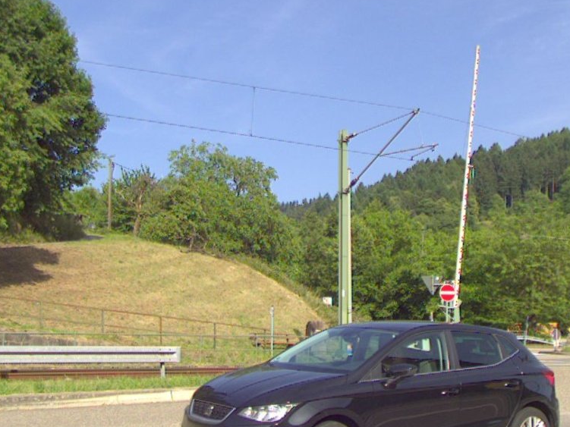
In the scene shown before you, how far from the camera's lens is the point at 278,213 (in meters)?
63.2

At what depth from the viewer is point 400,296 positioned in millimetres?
77861

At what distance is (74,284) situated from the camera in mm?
29861

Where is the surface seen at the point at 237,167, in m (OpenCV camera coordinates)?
(-3.92, -3.49, 60.03)

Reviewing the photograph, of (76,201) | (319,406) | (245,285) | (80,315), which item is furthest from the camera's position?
(76,201)

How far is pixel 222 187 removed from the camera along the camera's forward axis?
57168mm

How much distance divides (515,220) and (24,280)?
48845mm

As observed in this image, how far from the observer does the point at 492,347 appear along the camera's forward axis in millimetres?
7703

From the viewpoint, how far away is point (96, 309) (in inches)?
1079

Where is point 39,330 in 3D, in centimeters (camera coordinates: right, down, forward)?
(-740, 332, 2160)

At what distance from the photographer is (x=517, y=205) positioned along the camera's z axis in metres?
69.0

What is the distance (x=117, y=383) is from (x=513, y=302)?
2313 inches

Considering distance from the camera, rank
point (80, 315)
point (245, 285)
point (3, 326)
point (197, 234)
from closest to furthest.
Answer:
point (3, 326) → point (80, 315) → point (245, 285) → point (197, 234)

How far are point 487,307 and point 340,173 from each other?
171 feet

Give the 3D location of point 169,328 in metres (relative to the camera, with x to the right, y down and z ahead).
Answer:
(-3.84, 3.62, 24.31)

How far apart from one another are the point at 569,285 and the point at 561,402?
215 feet

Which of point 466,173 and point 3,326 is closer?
point 3,326

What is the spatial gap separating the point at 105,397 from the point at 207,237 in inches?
1695

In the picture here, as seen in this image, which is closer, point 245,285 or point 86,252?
point 86,252

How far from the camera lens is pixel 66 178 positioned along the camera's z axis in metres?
44.1

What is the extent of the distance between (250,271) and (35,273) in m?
15.9

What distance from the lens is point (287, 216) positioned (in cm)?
6433

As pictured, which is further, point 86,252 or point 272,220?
point 272,220
